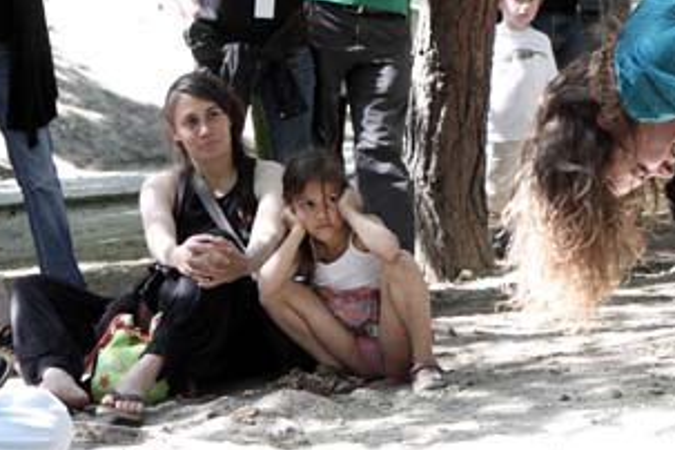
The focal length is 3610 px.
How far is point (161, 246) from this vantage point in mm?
11374

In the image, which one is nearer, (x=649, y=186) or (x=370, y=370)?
(x=649, y=186)

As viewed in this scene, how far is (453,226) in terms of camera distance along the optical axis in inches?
585

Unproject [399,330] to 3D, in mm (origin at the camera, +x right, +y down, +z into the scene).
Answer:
(194, 330, 11246)

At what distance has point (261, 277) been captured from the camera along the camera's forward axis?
1126 centimetres

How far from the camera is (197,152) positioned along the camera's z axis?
11.7 metres

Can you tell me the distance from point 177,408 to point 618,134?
10.3 ft

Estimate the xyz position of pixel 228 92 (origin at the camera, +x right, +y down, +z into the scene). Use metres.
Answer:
(-0.35, -0.43, 11.71)

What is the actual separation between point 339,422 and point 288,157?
2.55 m

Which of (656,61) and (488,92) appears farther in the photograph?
(488,92)

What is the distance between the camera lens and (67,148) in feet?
107

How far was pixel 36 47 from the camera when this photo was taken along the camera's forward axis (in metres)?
13.4

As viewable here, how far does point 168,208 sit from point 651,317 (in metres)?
2.11

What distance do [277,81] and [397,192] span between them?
0.72 meters

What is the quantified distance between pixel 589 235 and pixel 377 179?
16.3 ft

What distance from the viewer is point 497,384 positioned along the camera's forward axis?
11.1 meters

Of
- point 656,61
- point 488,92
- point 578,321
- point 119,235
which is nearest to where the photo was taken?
point 656,61

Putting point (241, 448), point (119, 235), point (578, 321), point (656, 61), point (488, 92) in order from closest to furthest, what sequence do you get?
point (656, 61), point (241, 448), point (578, 321), point (488, 92), point (119, 235)

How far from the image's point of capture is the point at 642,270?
14.7m

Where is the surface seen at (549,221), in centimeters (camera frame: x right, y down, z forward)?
(49, -1, 835)

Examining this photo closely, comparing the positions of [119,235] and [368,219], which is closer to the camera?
[368,219]

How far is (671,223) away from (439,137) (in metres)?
2.82

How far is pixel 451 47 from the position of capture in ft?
48.1
